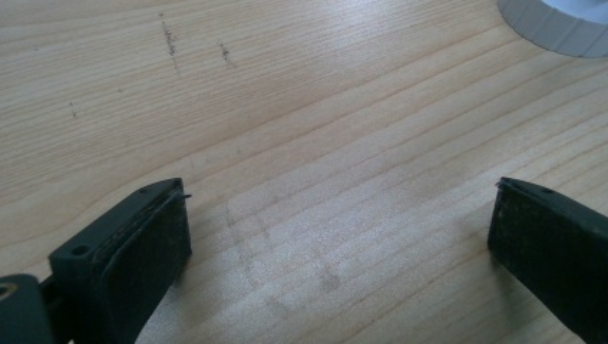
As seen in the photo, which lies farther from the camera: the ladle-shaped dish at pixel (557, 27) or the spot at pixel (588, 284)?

the ladle-shaped dish at pixel (557, 27)

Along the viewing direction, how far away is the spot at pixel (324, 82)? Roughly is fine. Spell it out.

thirteen centimetres

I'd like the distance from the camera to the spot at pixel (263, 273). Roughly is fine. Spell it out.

nine centimetres

